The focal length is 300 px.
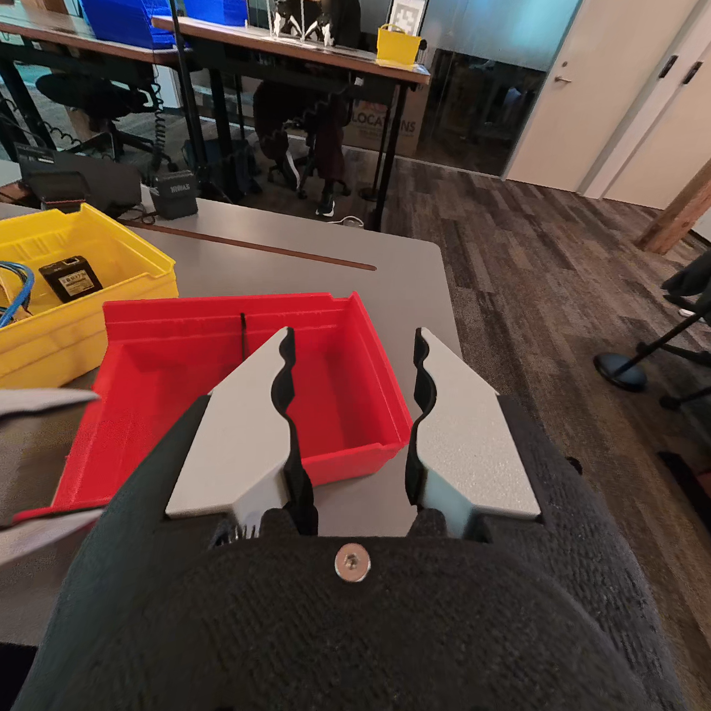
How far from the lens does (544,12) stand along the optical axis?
262.2cm

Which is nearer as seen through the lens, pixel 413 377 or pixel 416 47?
pixel 413 377

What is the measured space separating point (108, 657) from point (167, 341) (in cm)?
37.7

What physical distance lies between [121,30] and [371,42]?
2.33m

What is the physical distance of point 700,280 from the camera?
134.5cm

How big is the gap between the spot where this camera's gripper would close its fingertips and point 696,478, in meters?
1.71

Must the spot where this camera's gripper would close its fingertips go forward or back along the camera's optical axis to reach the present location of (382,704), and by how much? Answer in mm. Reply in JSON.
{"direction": "back", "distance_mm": 116}

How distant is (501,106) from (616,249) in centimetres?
190.0

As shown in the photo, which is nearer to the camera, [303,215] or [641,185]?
[303,215]

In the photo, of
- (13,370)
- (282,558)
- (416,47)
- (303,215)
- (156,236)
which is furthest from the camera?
(303,215)

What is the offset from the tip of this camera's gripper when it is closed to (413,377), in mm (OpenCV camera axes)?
(86, 46, 290)

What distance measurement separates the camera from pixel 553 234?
262.5 cm

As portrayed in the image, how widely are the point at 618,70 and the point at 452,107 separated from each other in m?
1.51

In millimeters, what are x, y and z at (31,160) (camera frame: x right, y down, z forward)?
(-693, -418, 638)

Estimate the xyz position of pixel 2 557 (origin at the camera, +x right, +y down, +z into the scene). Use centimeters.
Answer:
(-17.1, 9.8, 14.5)

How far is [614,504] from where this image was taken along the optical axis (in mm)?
1061

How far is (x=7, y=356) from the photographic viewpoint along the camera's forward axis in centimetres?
28.7

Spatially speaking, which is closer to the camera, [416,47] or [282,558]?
[282,558]

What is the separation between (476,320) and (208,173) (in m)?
1.79

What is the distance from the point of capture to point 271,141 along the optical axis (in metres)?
2.12

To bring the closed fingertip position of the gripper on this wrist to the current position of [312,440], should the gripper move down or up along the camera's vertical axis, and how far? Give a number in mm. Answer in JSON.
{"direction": "down", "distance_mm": 114}

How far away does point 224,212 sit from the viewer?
2.271 ft

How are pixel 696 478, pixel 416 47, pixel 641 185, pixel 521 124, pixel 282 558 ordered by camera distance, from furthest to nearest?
pixel 641 185 > pixel 521 124 > pixel 416 47 > pixel 696 478 > pixel 282 558

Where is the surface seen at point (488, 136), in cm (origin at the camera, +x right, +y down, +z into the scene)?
(148.2, -243.4, 332.0)

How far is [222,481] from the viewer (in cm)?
6.7

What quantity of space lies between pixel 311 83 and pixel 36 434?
5.627ft

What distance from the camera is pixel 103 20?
52.89 inches
